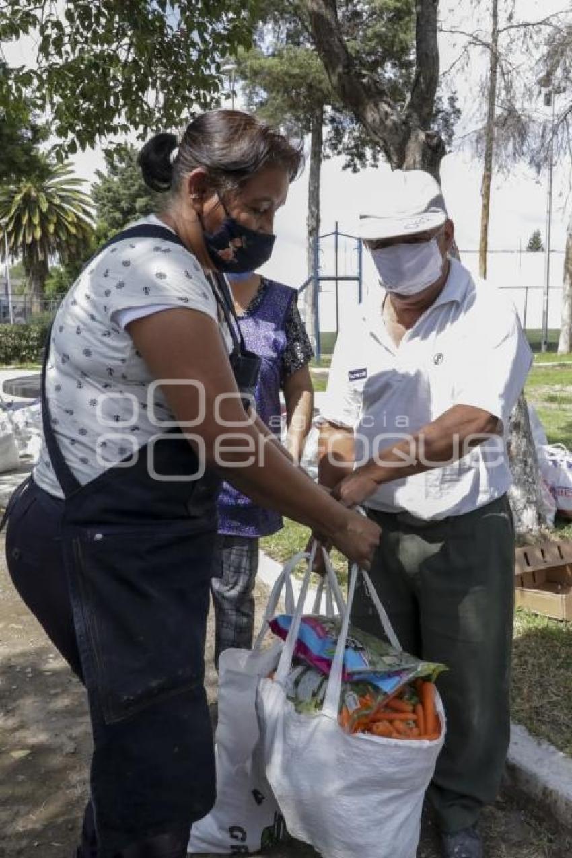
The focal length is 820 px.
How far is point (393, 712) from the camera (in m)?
1.98
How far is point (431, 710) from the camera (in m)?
2.02
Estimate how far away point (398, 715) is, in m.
1.99
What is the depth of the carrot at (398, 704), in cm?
203.1
